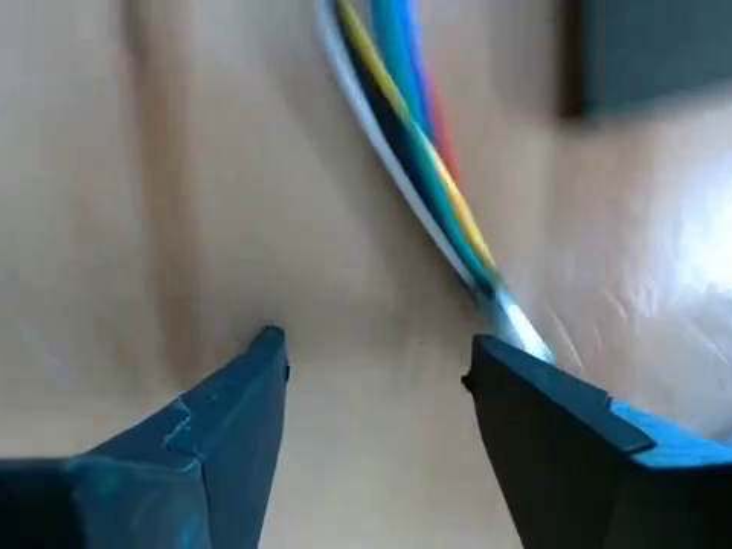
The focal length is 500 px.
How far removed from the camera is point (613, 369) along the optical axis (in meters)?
0.134

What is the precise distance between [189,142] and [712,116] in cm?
11.8

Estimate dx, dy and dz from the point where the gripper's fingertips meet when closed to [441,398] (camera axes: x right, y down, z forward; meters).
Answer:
(0.014, 0.011, 0.011)

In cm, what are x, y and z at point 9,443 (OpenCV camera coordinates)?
(-7.1, 3.4, 9.3)

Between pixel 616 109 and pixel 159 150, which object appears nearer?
pixel 159 150

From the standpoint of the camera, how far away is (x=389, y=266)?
0.106 meters

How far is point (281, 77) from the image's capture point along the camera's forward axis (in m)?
0.088

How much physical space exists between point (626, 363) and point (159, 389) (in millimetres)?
118

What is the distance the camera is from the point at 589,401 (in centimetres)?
7.5

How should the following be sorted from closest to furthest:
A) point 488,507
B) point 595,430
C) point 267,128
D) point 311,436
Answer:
1. point 595,430
2. point 267,128
3. point 311,436
4. point 488,507

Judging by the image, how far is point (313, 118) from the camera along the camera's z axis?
0.092 metres

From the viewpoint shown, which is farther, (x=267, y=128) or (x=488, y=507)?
(x=488, y=507)

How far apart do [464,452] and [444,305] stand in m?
0.042

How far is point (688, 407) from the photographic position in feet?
0.484

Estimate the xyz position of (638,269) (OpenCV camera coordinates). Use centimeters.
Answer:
(6.8, -0.1, 12.6)

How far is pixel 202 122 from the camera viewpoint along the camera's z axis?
0.087 m

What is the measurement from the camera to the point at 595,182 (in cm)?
11.5

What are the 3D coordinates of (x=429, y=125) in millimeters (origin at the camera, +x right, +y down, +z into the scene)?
(12, -30, 99)

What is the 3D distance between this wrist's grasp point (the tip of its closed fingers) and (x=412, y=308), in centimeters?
1.3

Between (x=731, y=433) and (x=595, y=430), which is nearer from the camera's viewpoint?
(x=595, y=430)

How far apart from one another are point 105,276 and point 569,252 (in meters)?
0.101

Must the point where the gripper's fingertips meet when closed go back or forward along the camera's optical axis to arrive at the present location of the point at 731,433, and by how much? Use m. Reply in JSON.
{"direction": "forward", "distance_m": 0.044}

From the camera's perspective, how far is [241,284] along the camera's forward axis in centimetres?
9.8

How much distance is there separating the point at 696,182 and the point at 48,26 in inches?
5.53

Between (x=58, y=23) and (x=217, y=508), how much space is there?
7.8 centimetres

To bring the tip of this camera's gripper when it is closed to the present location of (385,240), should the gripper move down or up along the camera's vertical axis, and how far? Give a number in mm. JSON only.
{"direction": "up", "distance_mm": 26}

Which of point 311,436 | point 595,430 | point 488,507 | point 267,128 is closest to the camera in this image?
point 595,430
